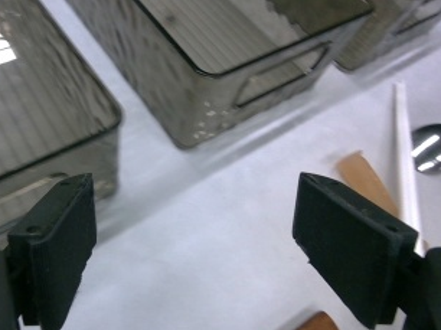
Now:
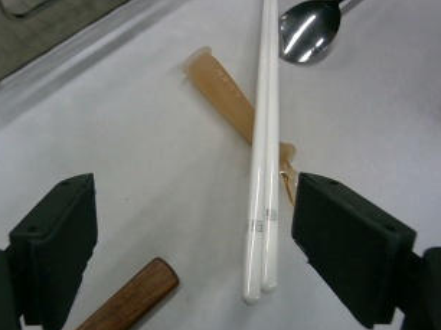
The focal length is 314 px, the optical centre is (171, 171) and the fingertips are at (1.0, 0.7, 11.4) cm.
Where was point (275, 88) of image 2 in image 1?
[414, 189]
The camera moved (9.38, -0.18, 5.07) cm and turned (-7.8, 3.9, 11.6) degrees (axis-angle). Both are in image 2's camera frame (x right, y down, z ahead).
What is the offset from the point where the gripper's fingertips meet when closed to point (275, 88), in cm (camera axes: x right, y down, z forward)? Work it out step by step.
In image 1: (414, 189)
Lens distortion: small
Without the rotation = (414, 189) rotated by (7.8, -3.9, -11.6) degrees = (379, 101)
Disparity in x = 379 - 275 = 104 px
Pixels from centre = 379 - 171 = 208 px
Depth = (focal length * move right - pixels from centre * move ahead) / disparity = (314 * 9.38 - 208 * 5.07) / 104 = (2945.32 - 1054.56) / 104 = 1890.76 / 104 = 18.2 cm
Right of the camera = (x - centre x) * depth / focal length = (275 - 171) * 18.2 / 314 = 6.0 cm
Down from the camera = (y - centre y) * depth / focal length = (88 - 171) * 18.2 / 314 = -4.8 cm
Offset = (right, down, depth) - fingertips = (6.0, -4.8, 18.2) - (1.0, 0.7, 11.4) = (5.0, -5.5, 6.8) cm
Is that point where the fingertips would close? no
